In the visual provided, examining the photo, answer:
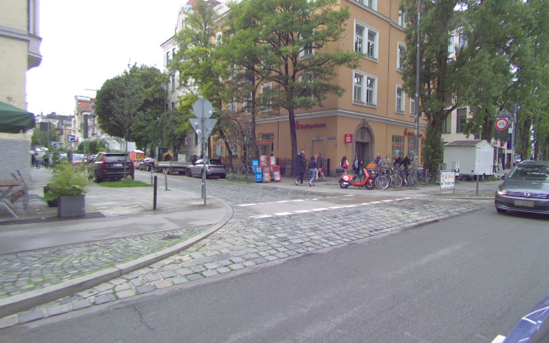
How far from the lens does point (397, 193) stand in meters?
13.6

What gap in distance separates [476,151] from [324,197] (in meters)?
17.9

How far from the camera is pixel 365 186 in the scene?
16.6 meters

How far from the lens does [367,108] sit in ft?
85.0

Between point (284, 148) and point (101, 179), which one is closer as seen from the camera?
point (101, 179)

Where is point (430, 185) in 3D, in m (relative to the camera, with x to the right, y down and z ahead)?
(8.98, 0.74, 18.31)

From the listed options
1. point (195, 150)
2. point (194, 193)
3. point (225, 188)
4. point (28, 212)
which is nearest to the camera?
point (28, 212)

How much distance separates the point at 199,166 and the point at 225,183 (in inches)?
259

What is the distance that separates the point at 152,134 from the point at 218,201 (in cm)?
3565

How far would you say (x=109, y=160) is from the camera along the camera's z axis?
57.1 ft

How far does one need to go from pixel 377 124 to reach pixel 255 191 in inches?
665

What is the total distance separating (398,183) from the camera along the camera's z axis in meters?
17.3

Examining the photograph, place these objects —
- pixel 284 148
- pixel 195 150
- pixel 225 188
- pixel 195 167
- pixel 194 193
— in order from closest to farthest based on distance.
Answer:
pixel 194 193 < pixel 225 188 < pixel 195 167 < pixel 284 148 < pixel 195 150

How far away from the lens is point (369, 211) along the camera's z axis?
877 cm

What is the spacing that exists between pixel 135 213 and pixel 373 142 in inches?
882

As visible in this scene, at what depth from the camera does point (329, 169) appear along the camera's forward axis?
79.1 feet

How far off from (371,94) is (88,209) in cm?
2405

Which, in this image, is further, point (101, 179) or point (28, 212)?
point (101, 179)

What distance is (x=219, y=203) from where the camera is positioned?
388 inches

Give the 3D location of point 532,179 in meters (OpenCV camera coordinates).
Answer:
(7.50, 0.22, 9.24)

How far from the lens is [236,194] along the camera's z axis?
12.5 metres

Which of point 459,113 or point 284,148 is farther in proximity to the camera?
point 459,113

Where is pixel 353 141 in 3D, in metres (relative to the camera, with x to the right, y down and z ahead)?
(5.99, -2.21, 23.94)
